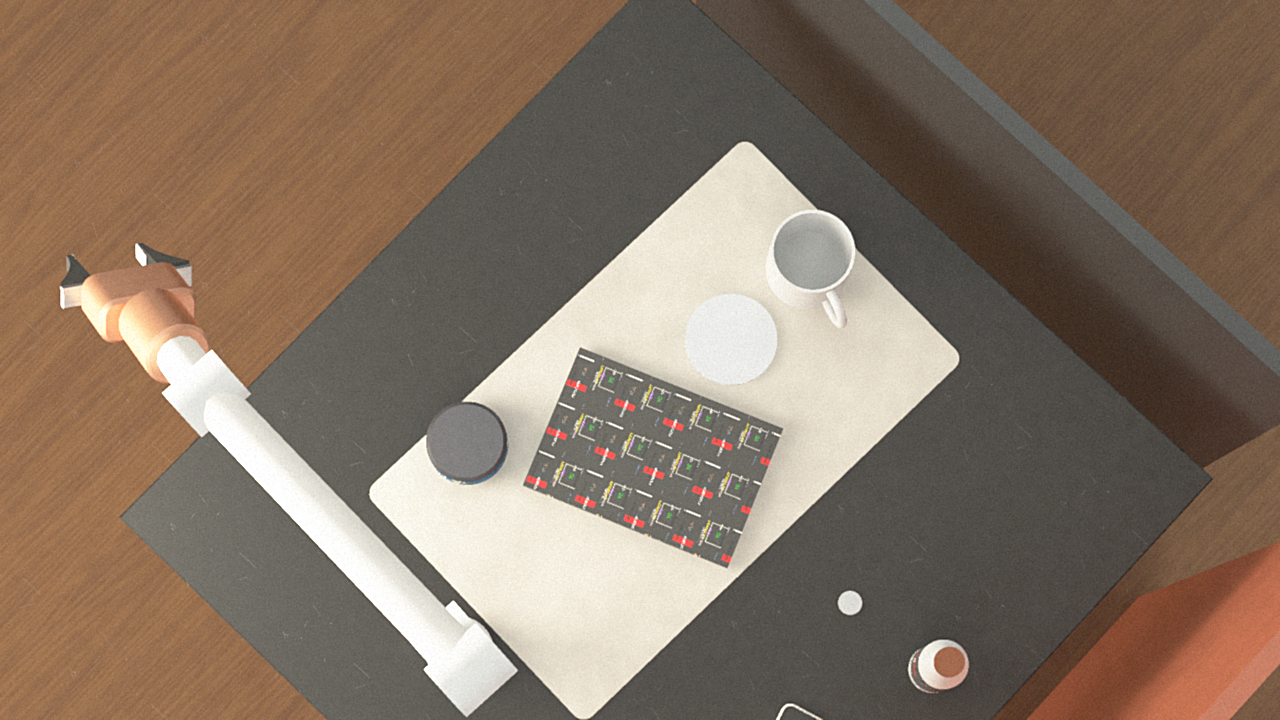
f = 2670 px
(1) what's the real distance the bottle at (938,666) to the coin at (850,602)
Solution: About 18 centimetres.
(2) Let me know the depth of the book at (653,457).
Solution: About 281 centimetres.
(3) If you measured from the camera, would the spot at (200,369) or the coin at (850,602) be closer?
Solution: The spot at (200,369).
(4) I'm trying to tell which is farther from the camera, the spot at (499,658) or the can at (467,443).
Solution: The can at (467,443).
(5) Please report the distance between the lens and the bottle at (938,666).
Solution: About 263 centimetres.
